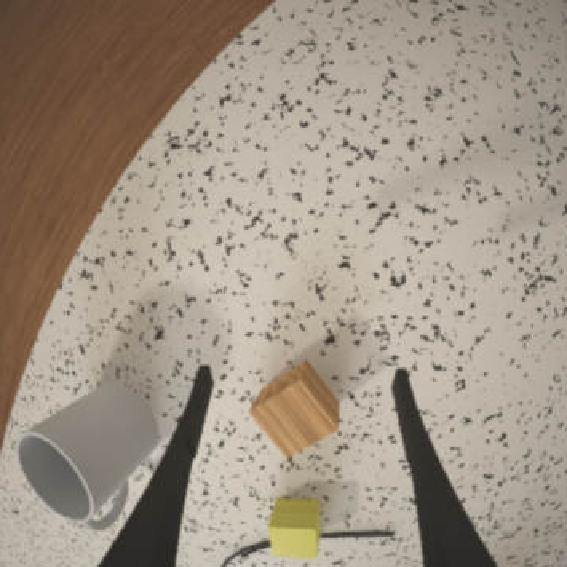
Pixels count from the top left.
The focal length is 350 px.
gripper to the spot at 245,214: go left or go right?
Left

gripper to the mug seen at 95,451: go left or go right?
Left

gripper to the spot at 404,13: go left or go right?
Right

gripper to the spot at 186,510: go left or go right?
Left

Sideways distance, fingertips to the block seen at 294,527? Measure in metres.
0.007 m left

